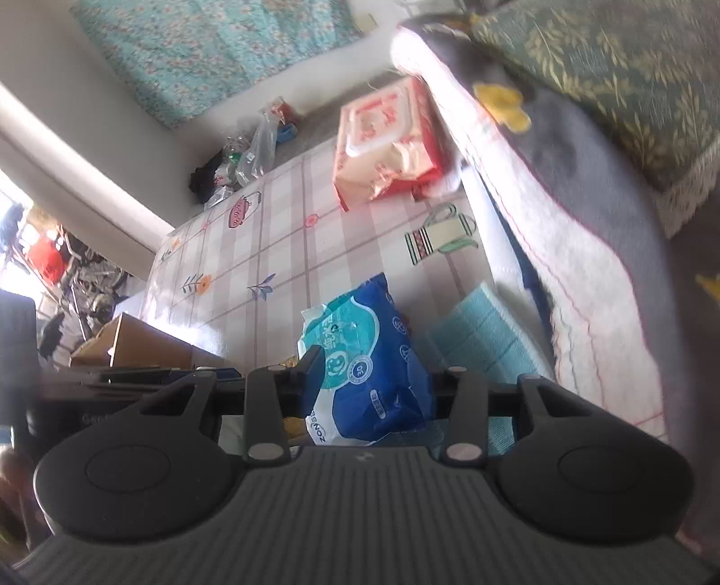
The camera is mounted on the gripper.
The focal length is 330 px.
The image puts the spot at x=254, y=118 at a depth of 1.78 meters.
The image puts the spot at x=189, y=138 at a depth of 1.88 meters.
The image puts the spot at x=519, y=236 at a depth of 0.21 meters.
